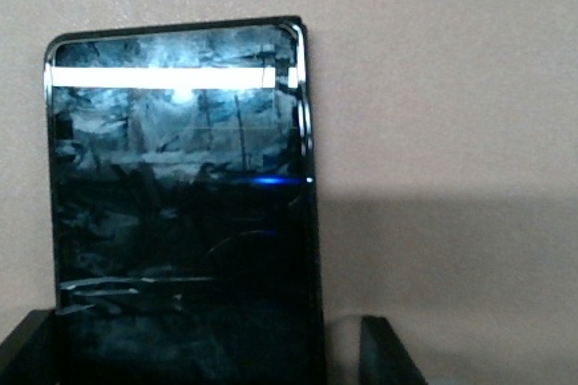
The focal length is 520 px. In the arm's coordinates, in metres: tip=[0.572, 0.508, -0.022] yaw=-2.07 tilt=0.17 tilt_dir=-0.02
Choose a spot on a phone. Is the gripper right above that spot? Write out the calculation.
Phone: pixel (189, 319)
Going straight down, the gripper lands at: (213, 325)
Gap right in the picture ≈ -0.002 m
Gap up in the picture ≈ 0.010 m
Picture right, in the arm's axes = (cos(yaw), sin(yaw)) = (cos(-2.07), sin(-2.07)) = (-0.479, -0.878)
Picture up, in the arm's axes = (-sin(yaw), cos(yaw)) = (0.878, -0.479)
Move = gap right · picture right + gap up · picture up = -0.002 · (-0.479, -0.878) + 0.010 · (0.878, -0.479) = (0.010, -0.003) m
Goal = tip + move = (0.572, 0.508) + (0.010, -0.003) = (0.582, 0.505) m
Length of the move = √(0.010² + (-0.003)²) = 0.010 m
Lined up (within 0.02 m)? 0.010 < 0.02, so yes
